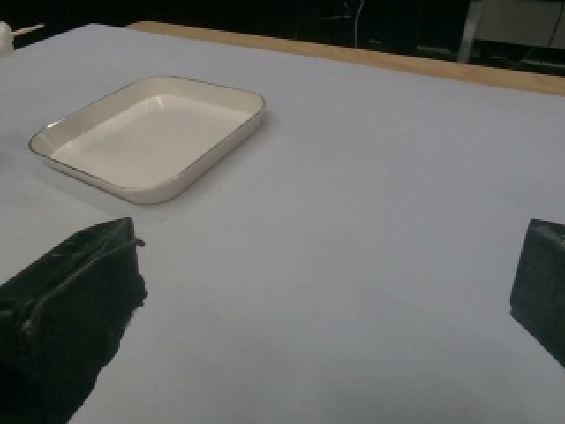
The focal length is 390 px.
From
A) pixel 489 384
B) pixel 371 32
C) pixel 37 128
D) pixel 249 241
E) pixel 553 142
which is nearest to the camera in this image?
pixel 489 384

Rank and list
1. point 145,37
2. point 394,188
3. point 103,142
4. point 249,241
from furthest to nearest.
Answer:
point 145,37
point 103,142
point 394,188
point 249,241

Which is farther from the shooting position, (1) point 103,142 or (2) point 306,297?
(1) point 103,142

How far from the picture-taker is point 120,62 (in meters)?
0.47

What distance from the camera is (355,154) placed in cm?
28.7

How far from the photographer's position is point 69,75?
45.4 centimetres

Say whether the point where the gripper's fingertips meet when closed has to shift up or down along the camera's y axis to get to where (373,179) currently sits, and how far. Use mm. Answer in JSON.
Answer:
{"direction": "up", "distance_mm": 29}

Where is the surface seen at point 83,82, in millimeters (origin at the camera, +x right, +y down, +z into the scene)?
(-224, -147, 432)

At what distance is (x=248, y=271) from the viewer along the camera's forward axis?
8.28 inches

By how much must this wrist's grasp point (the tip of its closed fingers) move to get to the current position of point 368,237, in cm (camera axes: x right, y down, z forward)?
(4.0, 0.8, 11.0)

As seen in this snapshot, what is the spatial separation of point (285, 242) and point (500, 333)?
0.12 metres

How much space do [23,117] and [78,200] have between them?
176 millimetres

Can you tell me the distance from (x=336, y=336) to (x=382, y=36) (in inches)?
75.05

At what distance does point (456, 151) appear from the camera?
0.28 m

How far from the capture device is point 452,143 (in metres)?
0.29

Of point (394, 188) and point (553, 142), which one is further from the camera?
point (553, 142)

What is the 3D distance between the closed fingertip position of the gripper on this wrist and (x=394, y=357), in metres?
0.09

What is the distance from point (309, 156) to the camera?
0.951 ft

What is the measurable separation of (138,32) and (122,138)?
1.043ft

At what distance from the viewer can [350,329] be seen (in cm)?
18.0

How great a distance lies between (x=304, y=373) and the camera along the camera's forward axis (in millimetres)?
166

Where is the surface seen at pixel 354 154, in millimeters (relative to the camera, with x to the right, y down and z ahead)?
(54, -43, 287)

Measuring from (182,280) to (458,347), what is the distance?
0.14m

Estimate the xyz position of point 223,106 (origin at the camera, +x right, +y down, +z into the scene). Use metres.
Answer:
(-0.054, -0.097, 0.353)

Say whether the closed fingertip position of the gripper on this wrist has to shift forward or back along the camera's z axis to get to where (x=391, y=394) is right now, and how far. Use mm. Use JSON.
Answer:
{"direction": "forward", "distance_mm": 44}

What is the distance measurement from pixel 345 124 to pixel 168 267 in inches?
7.39

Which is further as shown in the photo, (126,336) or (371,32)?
(371,32)
